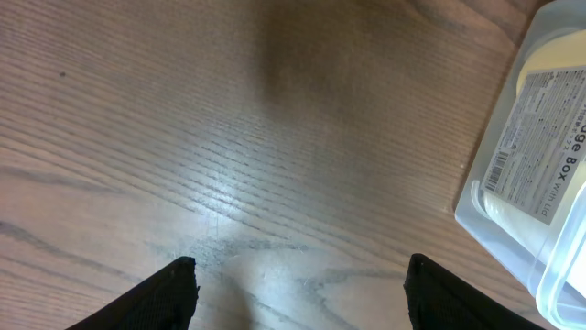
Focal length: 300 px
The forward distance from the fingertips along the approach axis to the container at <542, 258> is 4.3 centimeters.
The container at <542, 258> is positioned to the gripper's right.
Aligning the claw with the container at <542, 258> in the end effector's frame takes 12.4 centimeters right and 3.4 centimeters down.
